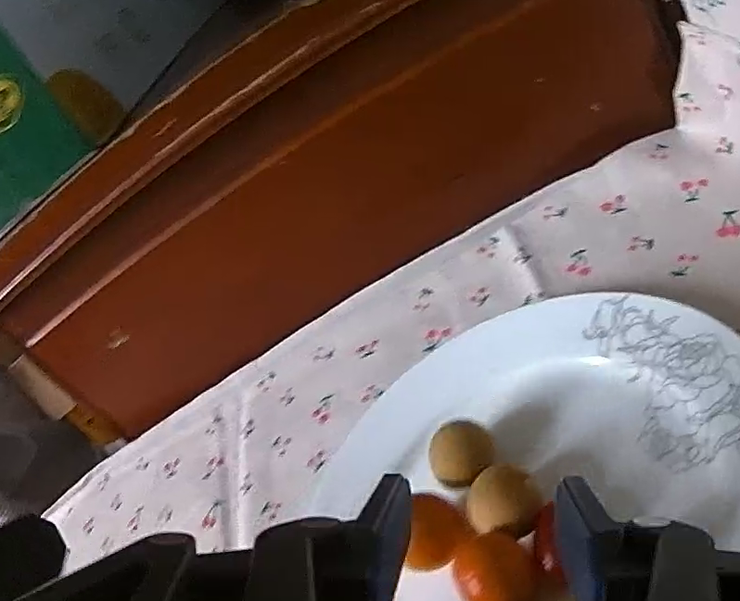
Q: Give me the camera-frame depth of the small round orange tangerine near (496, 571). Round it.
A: 21 centimetres.
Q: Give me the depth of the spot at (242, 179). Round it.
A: 36 centimetres.
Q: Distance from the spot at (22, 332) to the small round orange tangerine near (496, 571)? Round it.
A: 34 centimetres.
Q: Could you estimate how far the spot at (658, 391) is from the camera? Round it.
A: 25 centimetres.
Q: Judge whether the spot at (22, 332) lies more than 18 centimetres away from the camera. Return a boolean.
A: True
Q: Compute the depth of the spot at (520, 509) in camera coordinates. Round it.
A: 23 centimetres.
